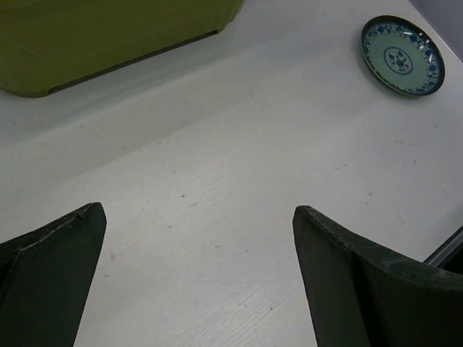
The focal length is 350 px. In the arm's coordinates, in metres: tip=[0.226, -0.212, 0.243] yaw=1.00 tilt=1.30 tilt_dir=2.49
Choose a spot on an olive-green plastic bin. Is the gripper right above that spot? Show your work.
Olive-green plastic bin: pixel (36, 35)
Where the gripper would land: (146, 275)
Offset right in the picture ≈ -0.116 m
Offset up in the picture ≈ 0.175 m
Picture right, in the arm's axes = (cos(yaw), sin(yaw)) = (cos(1.00), sin(1.00)) = (0.540, 0.841)
Picture up, in the arm's axes = (-sin(yaw), cos(yaw)) = (-0.841, 0.540)
Move = offset right × picture right + offset up × picture up = -0.116 × (0.540, 0.841) + 0.175 × (-0.841, 0.540) = (-0.210, -0.003) m
Target = tip + move = (0.226, -0.212) + (-0.210, -0.003) = (0.016, -0.215) m
Length of the move = √((-0.210)² + (-0.003)²) = 0.210 m
Lined up (within 0.02 m)? 0.210 ≥ 0.02, so no
